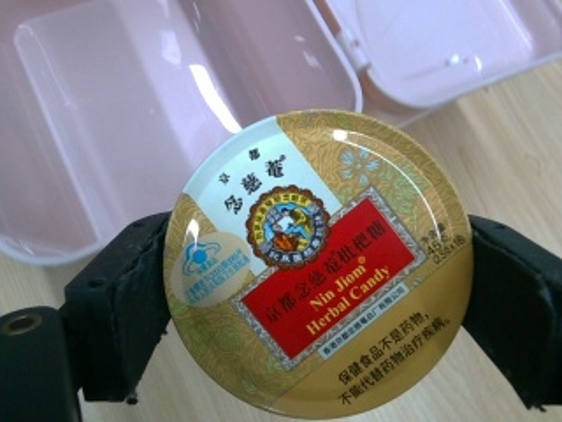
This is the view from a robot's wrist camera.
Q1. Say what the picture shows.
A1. A gripper is holding a round tin of herbal candy above an open pink plastic container on a light wooden surface.

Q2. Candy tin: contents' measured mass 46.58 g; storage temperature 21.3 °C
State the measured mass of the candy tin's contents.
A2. 46.58 g

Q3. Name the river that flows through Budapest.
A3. The Danube flows through Budapest.

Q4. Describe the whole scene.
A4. A black gripper holds a round gold tin of Nin Jiom Herbal Candy with a red label and Chinese writing. Behind it, an open, pale pink plastic container sits on a light wood-look surface. The container looks empty.

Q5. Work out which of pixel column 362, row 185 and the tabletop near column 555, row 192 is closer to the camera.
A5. pixel column 362, row 185

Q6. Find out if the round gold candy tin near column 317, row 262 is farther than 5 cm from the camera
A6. Yes.

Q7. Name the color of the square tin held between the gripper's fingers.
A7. The tin is round, and it's gold.

